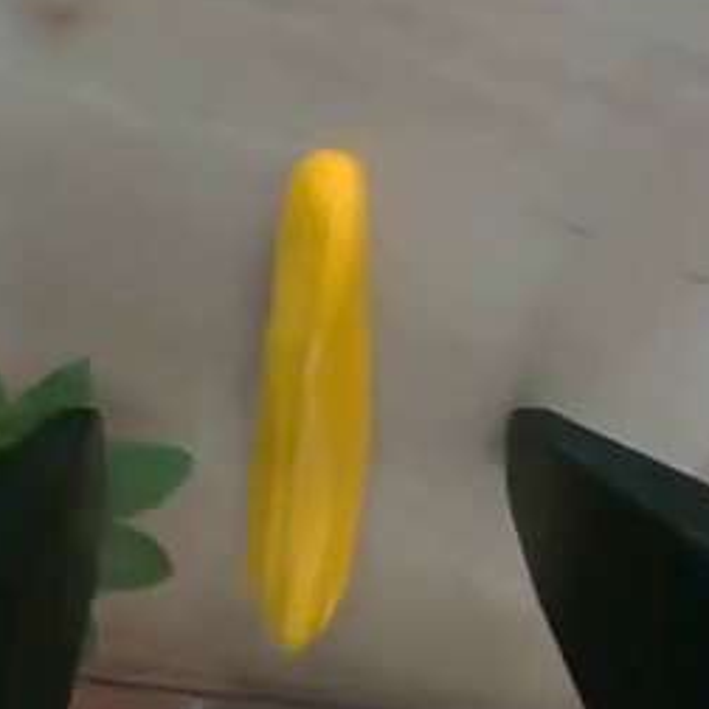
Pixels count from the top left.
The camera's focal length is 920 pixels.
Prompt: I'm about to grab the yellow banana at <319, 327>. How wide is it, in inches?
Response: About 0.5 inches

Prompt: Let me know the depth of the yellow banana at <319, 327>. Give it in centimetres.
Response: About 10.1 centimetres

